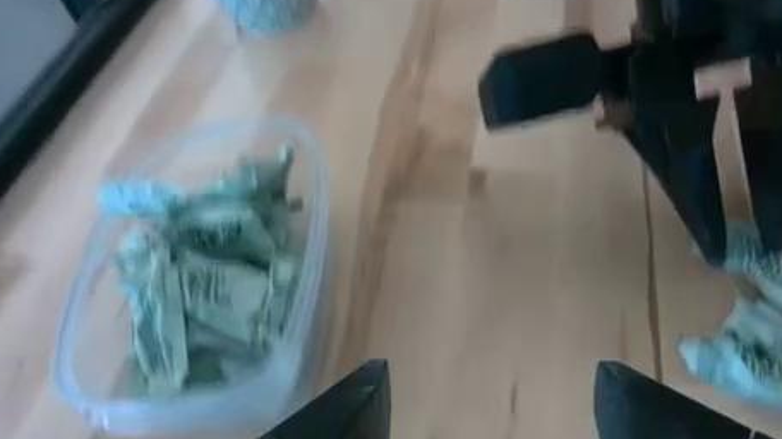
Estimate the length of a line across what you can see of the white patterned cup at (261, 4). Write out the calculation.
Physical size ≈ 6.2 cm
Edge pixels: (222, 4), (316, 4)
Apparent size = 316 − 222 = 94 px
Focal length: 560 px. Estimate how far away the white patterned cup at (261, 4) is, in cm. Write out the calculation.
Distance = focal length × physical size / apparent size = 560 × 6.2 / 94 = 36.9 cm
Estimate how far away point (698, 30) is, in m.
0.195
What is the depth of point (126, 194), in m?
0.228
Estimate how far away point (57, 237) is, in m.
0.297
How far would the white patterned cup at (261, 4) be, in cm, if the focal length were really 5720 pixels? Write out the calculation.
Distance = focal length × physical size / apparent size = 5720 × 6.2 / 94 = 377.3 cm
